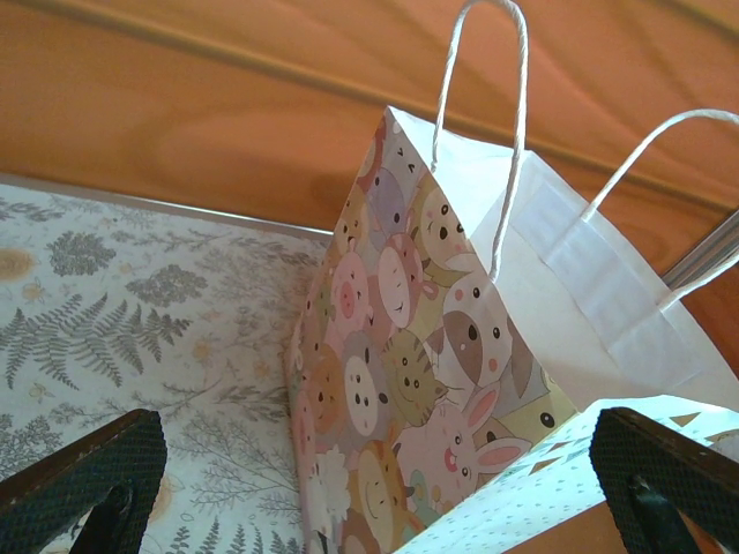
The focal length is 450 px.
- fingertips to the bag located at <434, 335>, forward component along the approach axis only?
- 4.1 in
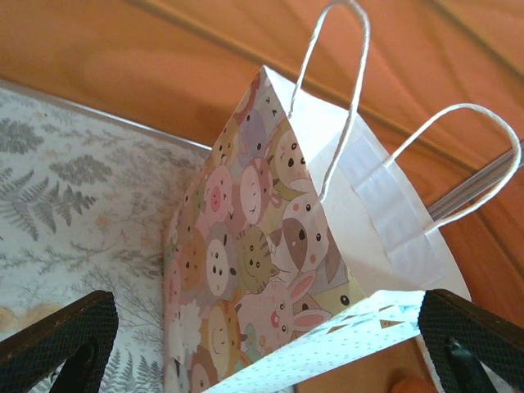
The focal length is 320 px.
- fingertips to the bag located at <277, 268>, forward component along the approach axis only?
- 3.6 in
